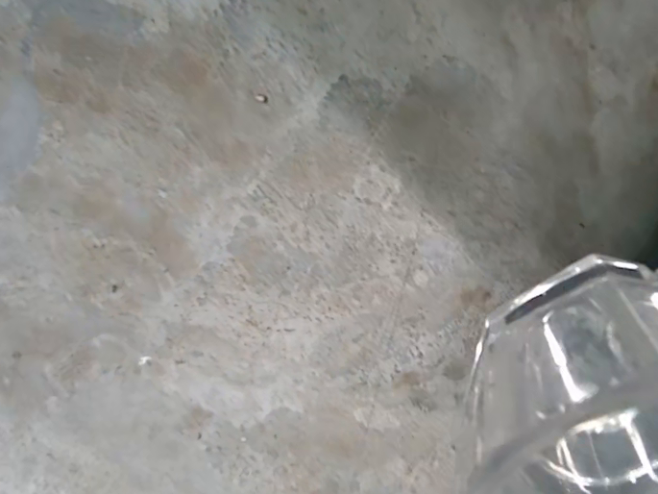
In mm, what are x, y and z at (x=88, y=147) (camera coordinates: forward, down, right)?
(165, -22, -55)

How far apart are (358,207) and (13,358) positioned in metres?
0.094

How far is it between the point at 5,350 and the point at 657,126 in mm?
215

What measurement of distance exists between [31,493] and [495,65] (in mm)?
169

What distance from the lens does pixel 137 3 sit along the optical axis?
163 millimetres

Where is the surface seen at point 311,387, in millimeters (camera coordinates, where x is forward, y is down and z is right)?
(196, 40, -4)

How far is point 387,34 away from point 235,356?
0.095m

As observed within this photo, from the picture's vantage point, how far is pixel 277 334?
0.189m

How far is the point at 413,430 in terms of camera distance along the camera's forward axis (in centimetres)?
21.1

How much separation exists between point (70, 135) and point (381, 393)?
0.110 m

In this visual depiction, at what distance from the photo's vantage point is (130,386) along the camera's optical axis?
17.8 cm

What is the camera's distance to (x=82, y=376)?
174mm

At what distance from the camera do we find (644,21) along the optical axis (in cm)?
21.4

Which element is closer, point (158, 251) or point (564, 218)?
point (158, 251)

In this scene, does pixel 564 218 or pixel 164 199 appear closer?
pixel 164 199

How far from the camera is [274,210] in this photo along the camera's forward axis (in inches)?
7.17

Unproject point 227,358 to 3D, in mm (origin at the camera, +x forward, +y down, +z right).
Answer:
(185, 30, -27)

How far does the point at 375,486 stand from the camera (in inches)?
8.27

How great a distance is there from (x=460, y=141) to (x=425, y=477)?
4.16 inches

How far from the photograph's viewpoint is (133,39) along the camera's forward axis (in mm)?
164
